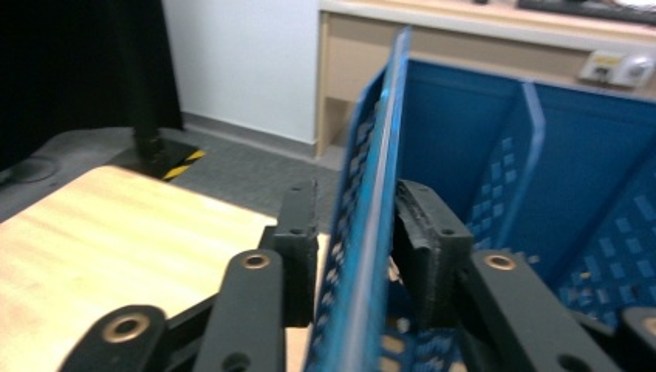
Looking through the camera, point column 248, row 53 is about 1478 millimeters away.
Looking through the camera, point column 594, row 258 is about 227 millimeters away.
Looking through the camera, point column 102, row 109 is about 1501 millimeters away.
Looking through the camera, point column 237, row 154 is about 1655 millimeters away.
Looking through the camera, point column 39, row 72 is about 1298 millimeters away.
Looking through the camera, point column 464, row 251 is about 72 millimeters away.
